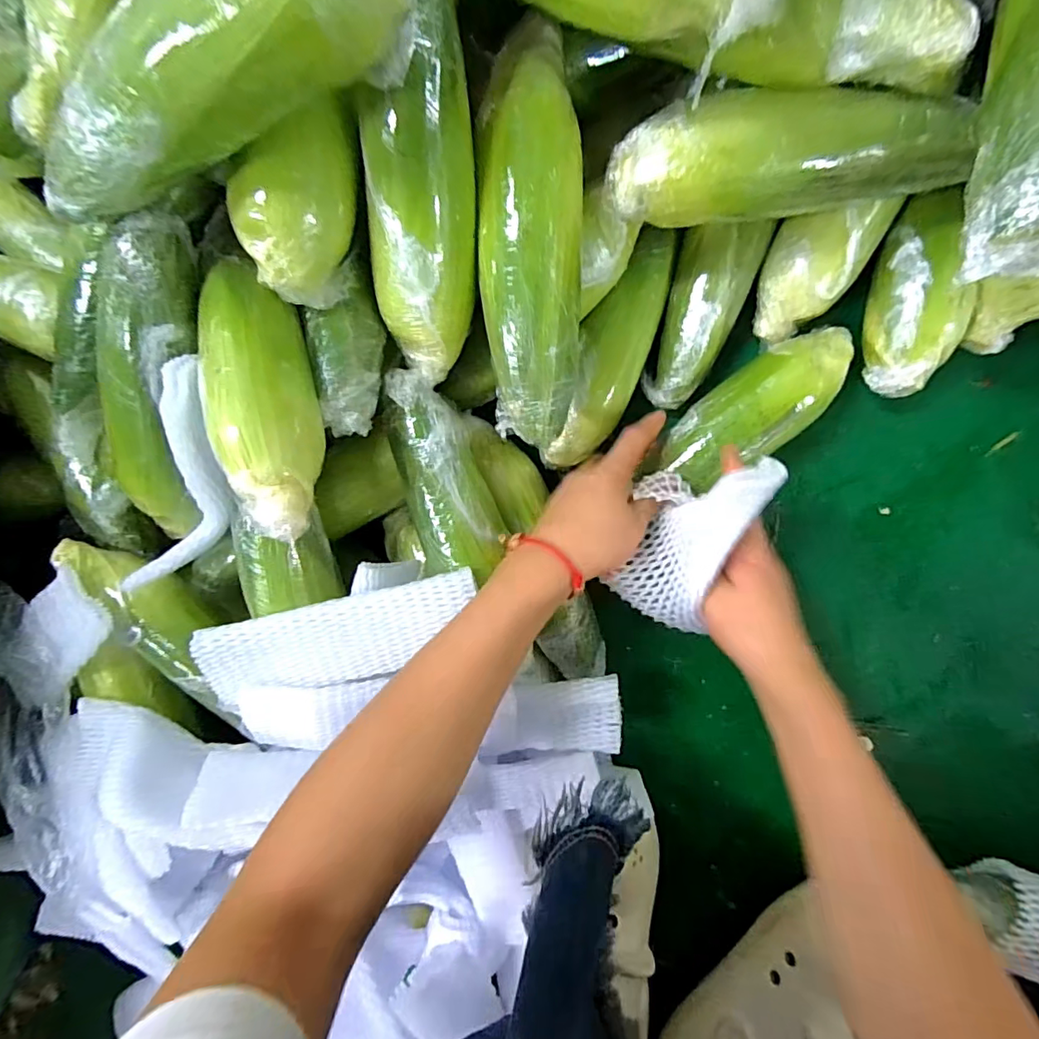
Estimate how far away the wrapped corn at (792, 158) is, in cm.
29.9
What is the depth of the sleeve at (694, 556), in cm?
35.0
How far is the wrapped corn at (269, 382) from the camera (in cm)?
30.3
